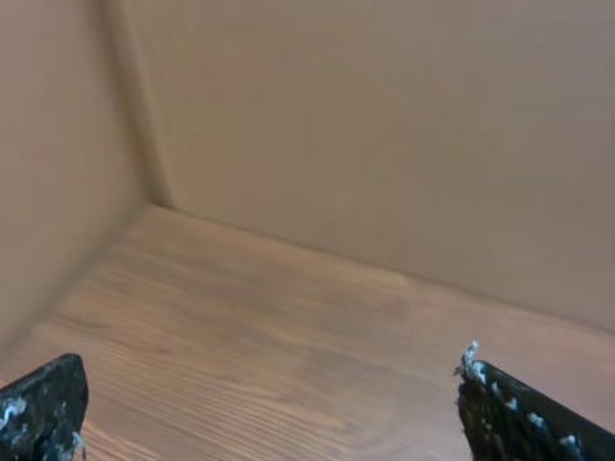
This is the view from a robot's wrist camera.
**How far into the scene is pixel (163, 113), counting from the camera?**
64.1 cm

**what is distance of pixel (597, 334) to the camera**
60.6 cm

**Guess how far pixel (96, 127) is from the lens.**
64.3 cm

